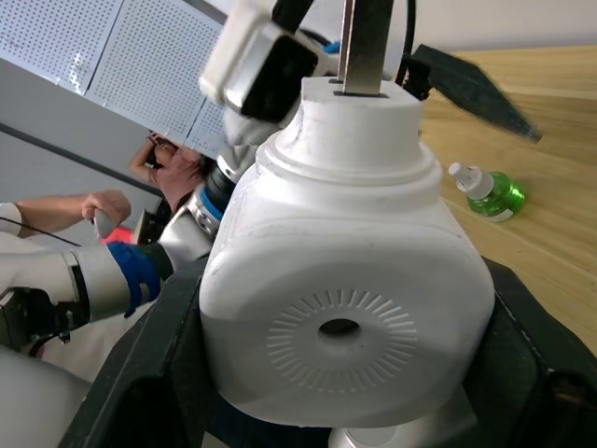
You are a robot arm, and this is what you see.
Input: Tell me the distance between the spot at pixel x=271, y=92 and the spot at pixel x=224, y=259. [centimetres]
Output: 12.2 centimetres.
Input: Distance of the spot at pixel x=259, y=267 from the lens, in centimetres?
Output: 6.1 centimetres.
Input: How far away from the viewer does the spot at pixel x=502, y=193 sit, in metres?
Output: 0.336 metres.
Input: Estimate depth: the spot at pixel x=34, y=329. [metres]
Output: 0.278 metres.
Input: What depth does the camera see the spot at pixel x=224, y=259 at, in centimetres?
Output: 6.2 centimetres.
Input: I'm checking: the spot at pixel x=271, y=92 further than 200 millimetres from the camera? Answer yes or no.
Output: No.
